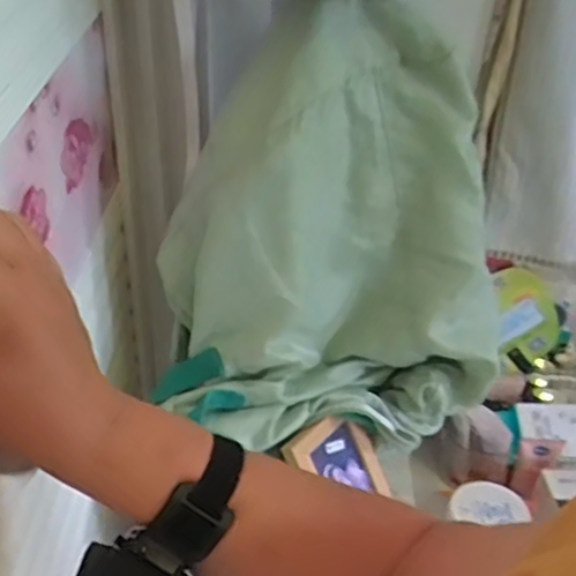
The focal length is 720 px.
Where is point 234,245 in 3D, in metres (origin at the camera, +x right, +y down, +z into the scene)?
(-0.055, -0.040, 0.754)

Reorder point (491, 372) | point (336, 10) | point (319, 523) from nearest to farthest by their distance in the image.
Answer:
point (319, 523) < point (336, 10) < point (491, 372)

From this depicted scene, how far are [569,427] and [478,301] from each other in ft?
0.960

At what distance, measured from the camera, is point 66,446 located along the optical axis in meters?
0.351

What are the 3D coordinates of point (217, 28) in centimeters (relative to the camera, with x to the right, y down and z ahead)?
(-8.4, -29.2, 90.1)

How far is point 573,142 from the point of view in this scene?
1.049 m

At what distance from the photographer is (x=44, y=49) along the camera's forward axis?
615 millimetres

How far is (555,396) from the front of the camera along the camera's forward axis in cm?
107.3

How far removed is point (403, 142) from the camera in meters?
0.756

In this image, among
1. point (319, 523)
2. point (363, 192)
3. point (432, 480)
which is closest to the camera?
point (319, 523)

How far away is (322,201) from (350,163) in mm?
46

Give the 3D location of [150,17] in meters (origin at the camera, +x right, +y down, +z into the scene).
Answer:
(-0.157, -0.296, 0.873)

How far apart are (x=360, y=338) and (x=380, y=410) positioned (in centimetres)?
10.0

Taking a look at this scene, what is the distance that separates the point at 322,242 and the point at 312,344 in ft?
0.410

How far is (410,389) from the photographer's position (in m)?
0.906

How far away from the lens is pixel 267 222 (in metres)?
0.733

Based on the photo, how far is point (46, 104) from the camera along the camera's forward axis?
627 mm

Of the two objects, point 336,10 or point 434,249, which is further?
point 434,249

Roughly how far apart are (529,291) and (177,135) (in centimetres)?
51.9

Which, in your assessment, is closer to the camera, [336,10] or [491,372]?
[336,10]

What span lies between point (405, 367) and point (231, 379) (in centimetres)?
23.1

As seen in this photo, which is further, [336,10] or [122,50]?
[122,50]

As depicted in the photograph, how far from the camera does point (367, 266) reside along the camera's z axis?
0.803 meters
